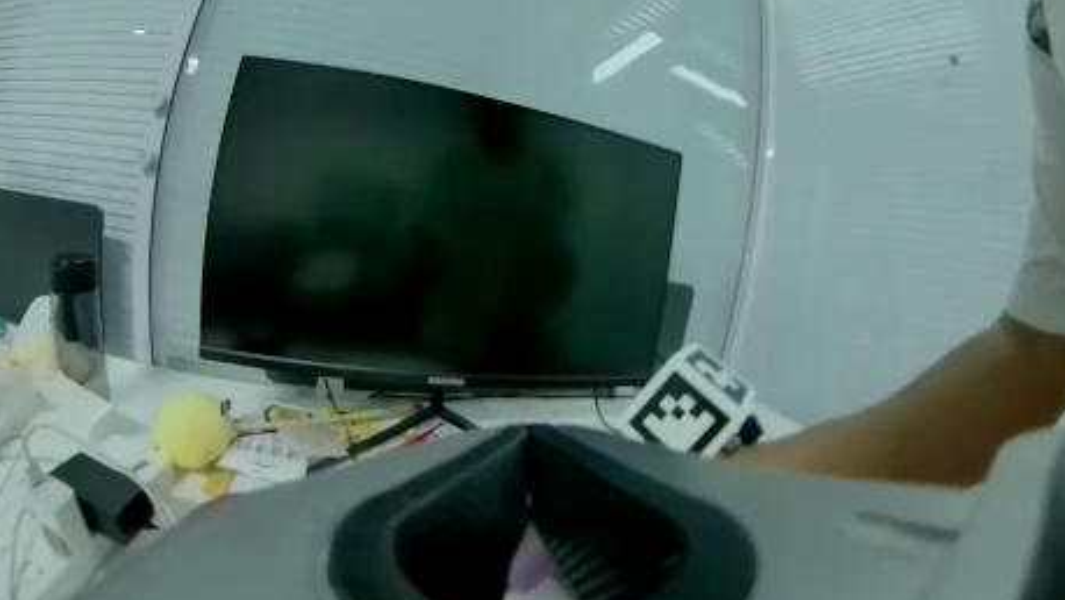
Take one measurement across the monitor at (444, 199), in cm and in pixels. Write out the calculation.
True size ~ 38.7 cm
Edges: (414, 390), (462, 91)
Apparent size = sqrt((462 - 414)**2 + (390 - 91)**2) = 303 px
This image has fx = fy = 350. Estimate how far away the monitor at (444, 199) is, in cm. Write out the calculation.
Distance = focal length * true size / apparent size = 350 * 38.7 / 303 = 44.7 cm
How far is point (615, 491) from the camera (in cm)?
6.6
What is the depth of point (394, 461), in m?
0.08
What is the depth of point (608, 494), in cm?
6.8
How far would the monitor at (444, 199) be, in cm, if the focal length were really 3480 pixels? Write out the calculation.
Distance = focal length * true size / apparent size = 3480 * 38.7 / 303 = 444.5 cm
